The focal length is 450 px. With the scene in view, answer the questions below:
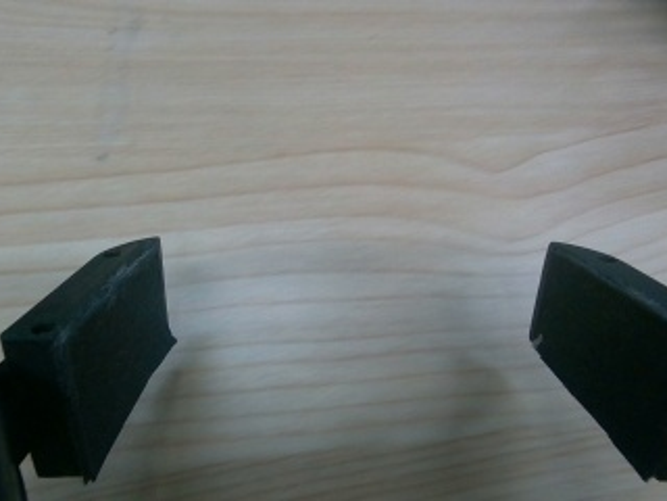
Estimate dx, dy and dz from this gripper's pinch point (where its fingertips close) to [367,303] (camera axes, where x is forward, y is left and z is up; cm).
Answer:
(0.2, -0.5, -0.6)

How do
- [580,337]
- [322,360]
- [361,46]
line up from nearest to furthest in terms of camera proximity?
[580,337], [322,360], [361,46]

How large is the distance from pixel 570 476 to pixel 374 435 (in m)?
0.04

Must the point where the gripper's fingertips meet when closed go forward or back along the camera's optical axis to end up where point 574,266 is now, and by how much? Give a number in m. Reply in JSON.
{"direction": "back", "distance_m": 0.029}

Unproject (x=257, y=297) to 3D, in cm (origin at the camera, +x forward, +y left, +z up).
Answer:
(11.5, 2.0, -1.2)

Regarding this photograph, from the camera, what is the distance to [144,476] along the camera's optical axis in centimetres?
9.3

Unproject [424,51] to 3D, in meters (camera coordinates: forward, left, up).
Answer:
(0.171, -0.034, 0.075)

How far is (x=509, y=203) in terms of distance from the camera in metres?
0.14

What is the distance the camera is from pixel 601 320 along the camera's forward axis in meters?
0.08

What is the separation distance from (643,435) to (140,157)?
0.14m

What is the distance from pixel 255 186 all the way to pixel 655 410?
4.13 inches

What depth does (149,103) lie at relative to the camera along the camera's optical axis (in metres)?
0.15

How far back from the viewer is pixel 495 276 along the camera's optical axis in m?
0.12

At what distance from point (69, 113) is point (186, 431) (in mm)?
112

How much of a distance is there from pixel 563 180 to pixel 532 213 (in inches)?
0.71

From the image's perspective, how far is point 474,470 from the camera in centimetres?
9.8

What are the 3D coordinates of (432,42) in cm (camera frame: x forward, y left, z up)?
(17.4, -3.7, 7.9)

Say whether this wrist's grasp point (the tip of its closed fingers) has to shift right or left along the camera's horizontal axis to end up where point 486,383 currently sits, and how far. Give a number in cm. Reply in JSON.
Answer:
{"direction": "right", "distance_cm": 3.3}

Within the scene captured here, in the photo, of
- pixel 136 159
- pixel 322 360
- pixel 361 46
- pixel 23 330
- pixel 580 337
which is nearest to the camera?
pixel 23 330

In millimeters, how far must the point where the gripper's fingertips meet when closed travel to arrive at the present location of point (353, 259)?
10

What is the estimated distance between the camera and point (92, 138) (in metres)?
0.14

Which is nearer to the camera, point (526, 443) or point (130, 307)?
point (130, 307)

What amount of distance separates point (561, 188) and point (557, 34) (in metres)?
0.08

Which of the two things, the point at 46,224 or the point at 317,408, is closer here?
the point at 317,408

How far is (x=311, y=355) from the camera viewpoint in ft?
0.35

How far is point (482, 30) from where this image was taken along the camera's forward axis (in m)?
0.18

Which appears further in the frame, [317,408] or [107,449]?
[317,408]
